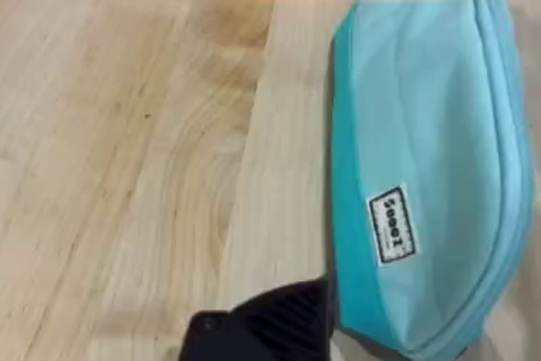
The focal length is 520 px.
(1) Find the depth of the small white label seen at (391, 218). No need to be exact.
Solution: Roughly 9in
